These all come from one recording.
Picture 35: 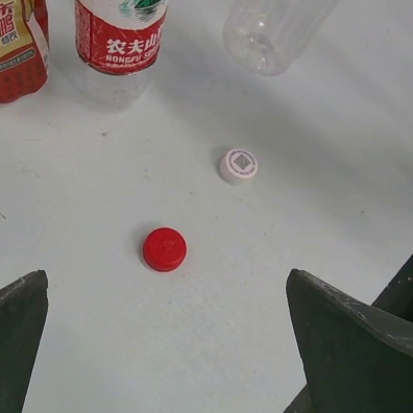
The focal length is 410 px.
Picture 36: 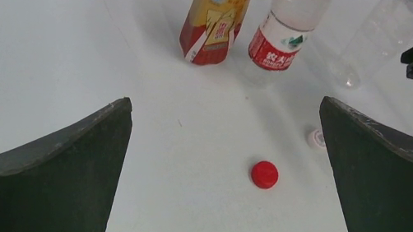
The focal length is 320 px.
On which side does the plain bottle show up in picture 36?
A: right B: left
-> A: right
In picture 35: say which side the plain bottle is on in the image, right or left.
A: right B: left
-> A: right
